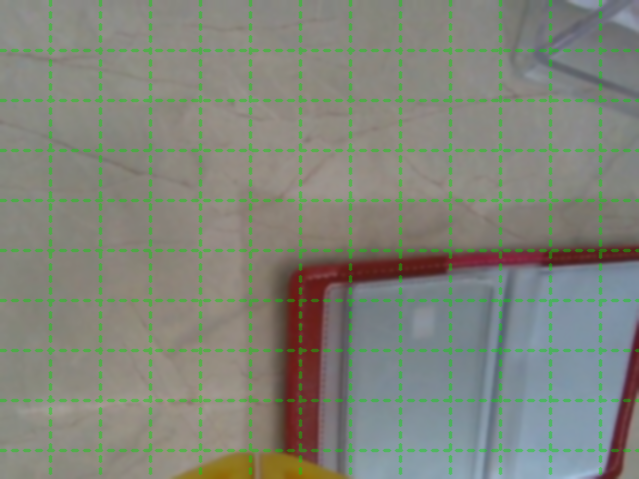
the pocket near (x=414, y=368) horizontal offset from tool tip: 5 centimetres to the right
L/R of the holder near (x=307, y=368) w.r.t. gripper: right
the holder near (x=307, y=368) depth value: 15 centimetres
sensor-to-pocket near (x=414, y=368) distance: 16 centimetres
